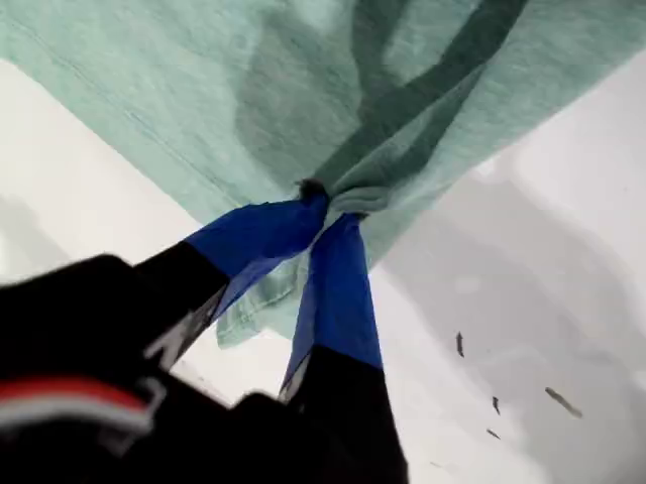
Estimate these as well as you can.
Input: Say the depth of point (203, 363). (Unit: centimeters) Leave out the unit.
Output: 28.0
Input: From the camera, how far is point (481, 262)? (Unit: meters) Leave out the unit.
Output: 0.164
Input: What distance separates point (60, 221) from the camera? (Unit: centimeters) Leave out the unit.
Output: 25.5
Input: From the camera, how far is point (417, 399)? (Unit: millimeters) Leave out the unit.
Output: 216
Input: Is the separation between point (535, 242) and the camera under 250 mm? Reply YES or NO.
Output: YES
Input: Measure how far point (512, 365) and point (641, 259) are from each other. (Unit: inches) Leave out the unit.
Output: 2.5
